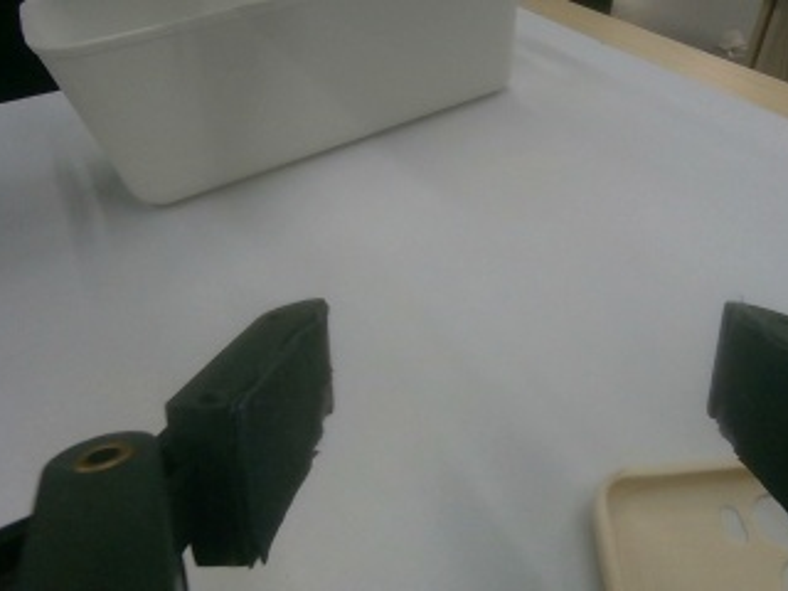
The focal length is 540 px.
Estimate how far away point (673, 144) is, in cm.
33.8
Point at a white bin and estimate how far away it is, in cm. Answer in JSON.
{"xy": [272, 75], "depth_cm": 28.9}
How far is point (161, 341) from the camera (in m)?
0.237
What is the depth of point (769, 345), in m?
0.083
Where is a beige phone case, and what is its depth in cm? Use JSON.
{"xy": [705, 533], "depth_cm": 17.2}
